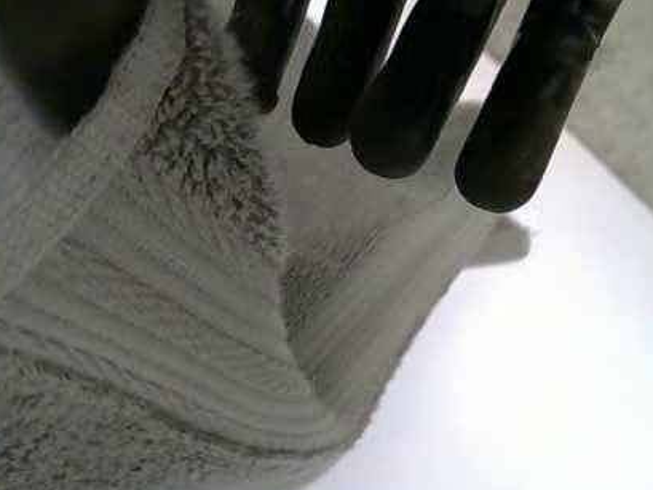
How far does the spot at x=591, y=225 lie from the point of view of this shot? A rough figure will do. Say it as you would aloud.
five hundred twenty-three millimetres
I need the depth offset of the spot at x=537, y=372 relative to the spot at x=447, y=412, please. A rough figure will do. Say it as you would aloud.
fifty millimetres
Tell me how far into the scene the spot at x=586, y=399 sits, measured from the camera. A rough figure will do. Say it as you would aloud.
three hundred seventy millimetres
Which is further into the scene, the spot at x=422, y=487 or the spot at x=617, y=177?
the spot at x=617, y=177
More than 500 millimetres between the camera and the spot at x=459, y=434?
nope
